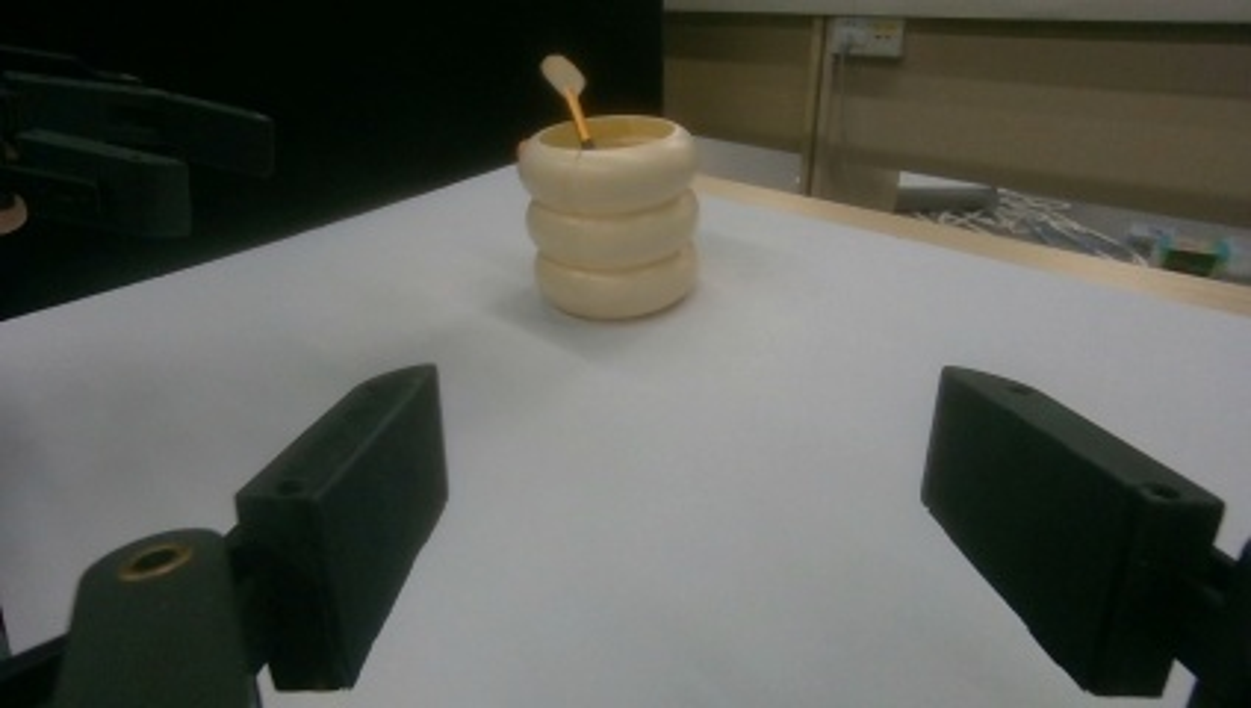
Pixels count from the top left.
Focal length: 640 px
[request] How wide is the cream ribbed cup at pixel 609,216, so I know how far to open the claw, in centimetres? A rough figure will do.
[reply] about 10 cm
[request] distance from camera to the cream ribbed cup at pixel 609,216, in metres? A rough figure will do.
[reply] about 0.34 m
